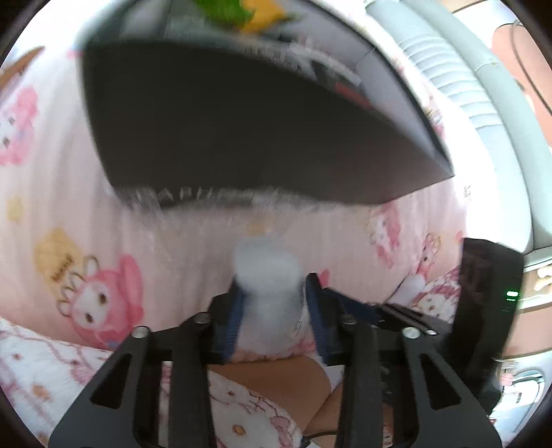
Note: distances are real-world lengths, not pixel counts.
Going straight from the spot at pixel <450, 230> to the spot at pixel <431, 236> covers 5.5 centimetres.
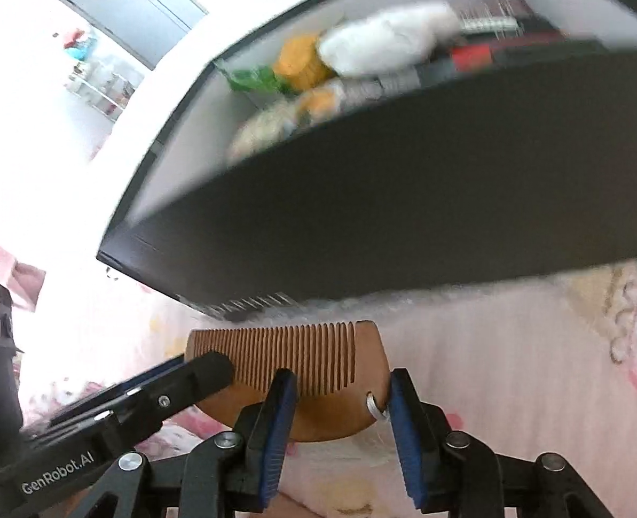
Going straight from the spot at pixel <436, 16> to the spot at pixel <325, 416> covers 24.4 centimetres.
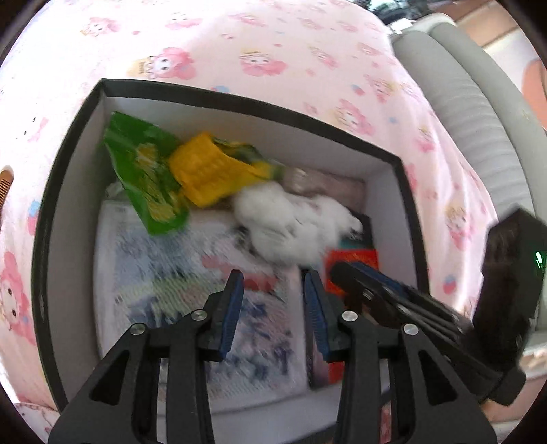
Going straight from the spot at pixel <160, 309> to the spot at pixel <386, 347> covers 15.4 centimetres.
